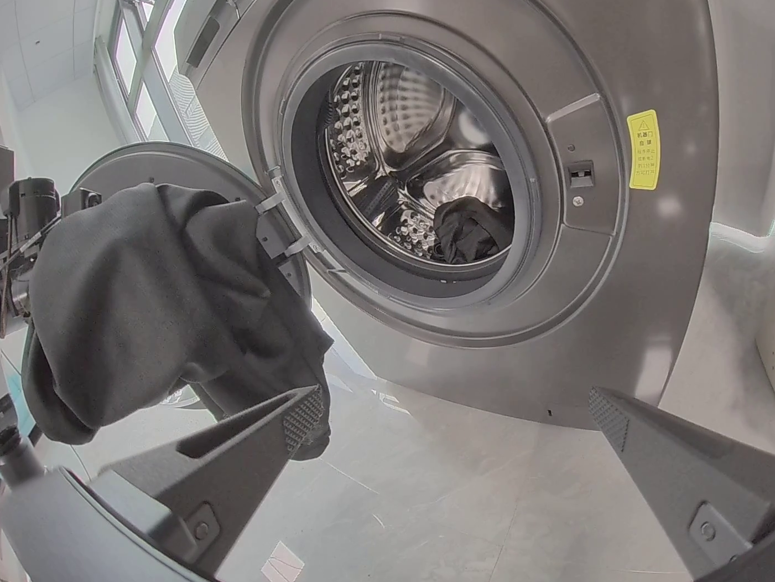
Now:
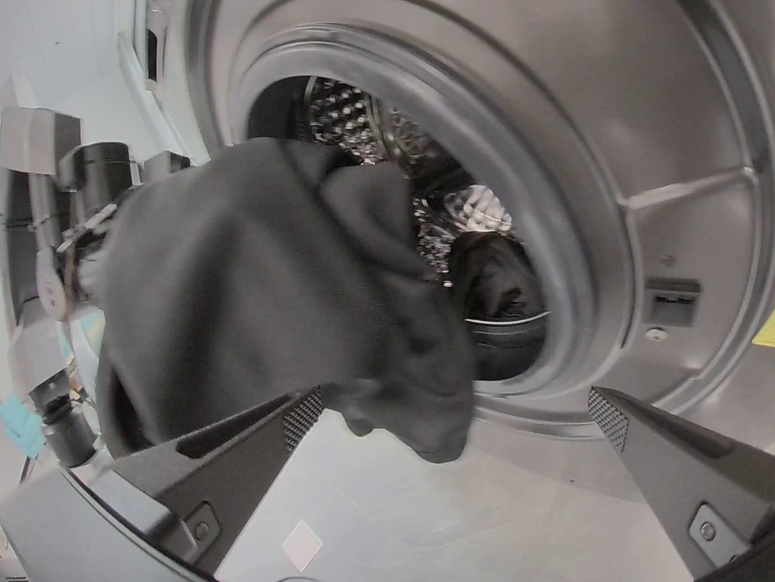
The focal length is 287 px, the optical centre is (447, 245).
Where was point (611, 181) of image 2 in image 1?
[536, 106]
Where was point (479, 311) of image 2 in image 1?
[461, 258]
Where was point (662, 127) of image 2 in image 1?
[555, 79]
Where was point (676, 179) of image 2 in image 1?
[566, 103]
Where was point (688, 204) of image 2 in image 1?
[575, 115]
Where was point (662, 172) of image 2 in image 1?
[559, 100]
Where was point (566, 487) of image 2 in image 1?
[545, 430]
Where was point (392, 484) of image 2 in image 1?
[383, 450]
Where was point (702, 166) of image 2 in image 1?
[575, 94]
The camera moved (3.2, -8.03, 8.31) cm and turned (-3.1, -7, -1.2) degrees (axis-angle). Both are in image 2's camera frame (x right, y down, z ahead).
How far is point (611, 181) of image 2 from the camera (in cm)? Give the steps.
Same point in image 1: (536, 106)
Lens distortion: too large to triangulate
Estimated depth ≈ 8.4 cm
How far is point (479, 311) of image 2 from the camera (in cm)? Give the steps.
Same point in image 1: (461, 258)
Lens distortion: small
With the camera's turn undone = (461, 258) rotated by (3.1, 7, 1.2) degrees = (496, 243)
Parallax in y = 243 − 311 = -68 px
Pixels from centre = 243 − 245 = -2 px
Depth = (focal length × move down − pixels from centre × move ahead) / parallax = (287 × (-8.03) − (-2) × 8.31) / (-68) = (-2304.61 − (-16.62)) / (-68) = -2287.99 / (-68) = 33.6 cm
